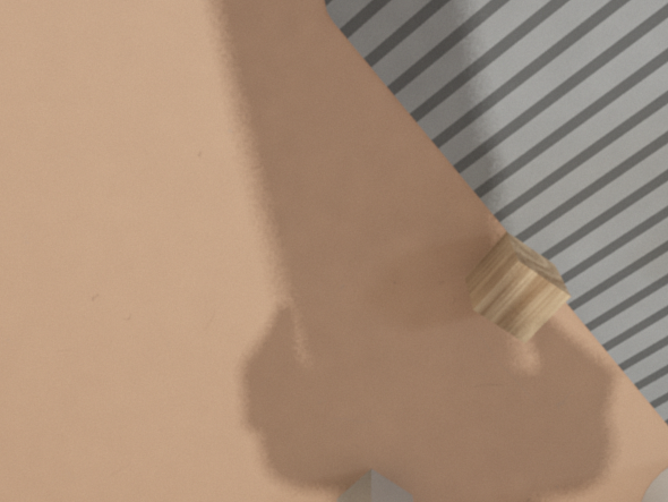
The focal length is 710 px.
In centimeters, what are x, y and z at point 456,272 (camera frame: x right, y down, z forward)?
(6.0, 1.0, 34.9)

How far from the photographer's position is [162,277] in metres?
0.356

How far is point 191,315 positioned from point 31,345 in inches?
3.56

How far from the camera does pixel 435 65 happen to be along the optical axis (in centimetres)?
30.4

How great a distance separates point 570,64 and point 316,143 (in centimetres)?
11.3

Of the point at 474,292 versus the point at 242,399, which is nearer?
the point at 474,292

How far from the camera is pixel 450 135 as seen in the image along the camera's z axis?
0.317m

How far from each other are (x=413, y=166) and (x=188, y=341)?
149 mm

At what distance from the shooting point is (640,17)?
0.960ft

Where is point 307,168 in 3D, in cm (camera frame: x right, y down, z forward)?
(-1.2, -3.8, 32.7)

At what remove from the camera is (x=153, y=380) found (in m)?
0.385

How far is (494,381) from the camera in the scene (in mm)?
377

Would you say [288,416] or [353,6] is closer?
[353,6]

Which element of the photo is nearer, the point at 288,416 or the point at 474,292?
the point at 474,292

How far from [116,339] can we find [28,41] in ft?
0.502

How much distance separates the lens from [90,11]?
30.0 centimetres

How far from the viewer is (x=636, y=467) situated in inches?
15.72
